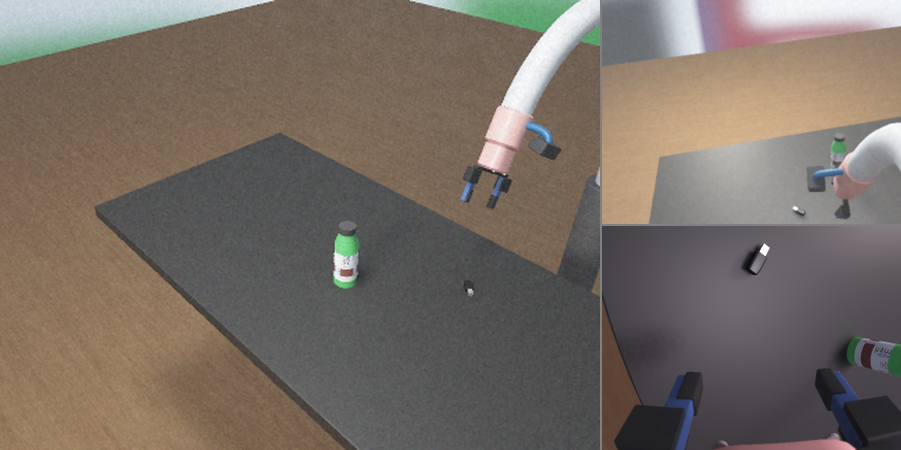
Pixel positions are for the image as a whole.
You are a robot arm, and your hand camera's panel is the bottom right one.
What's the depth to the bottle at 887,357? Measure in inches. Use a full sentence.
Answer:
In this image, the depth of the bottle at 887,357 is roughly 11.8in.
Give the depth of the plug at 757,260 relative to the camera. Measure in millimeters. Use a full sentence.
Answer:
The range from the camera to the plug at 757,260 is 245mm.
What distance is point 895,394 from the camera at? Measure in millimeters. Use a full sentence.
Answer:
Point 895,394 is at a depth of 491mm.
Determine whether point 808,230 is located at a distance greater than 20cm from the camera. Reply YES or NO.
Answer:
YES
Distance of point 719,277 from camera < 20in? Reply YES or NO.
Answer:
YES
